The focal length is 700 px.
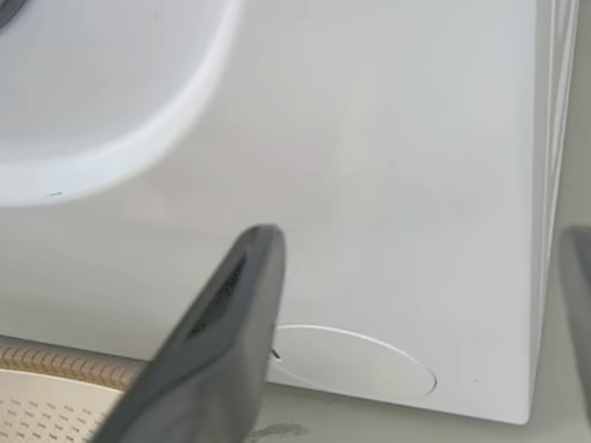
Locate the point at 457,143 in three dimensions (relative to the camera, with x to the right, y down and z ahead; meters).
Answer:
(0.057, -0.028, 0.242)

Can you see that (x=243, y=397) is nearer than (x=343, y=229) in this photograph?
Yes

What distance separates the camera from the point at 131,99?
1.029ft

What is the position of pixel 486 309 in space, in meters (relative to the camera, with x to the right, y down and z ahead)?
(0.094, 0.043, 0.334)

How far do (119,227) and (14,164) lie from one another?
66 mm

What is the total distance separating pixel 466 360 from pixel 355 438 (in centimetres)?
15.2

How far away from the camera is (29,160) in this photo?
14.93 inches

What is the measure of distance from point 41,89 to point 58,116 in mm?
17

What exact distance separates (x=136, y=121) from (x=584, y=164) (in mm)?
430

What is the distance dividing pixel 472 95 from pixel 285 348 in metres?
0.264

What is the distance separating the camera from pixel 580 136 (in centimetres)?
62.0

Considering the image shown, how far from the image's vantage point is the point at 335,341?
0.417 meters

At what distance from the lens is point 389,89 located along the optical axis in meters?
0.231

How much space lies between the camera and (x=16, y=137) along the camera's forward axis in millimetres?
373

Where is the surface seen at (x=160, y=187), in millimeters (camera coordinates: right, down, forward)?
(-59, -16, 325)

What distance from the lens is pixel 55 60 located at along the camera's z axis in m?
0.312

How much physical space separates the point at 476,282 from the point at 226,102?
0.460ft

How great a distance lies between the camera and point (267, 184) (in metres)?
0.300

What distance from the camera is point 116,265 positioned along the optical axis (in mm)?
413
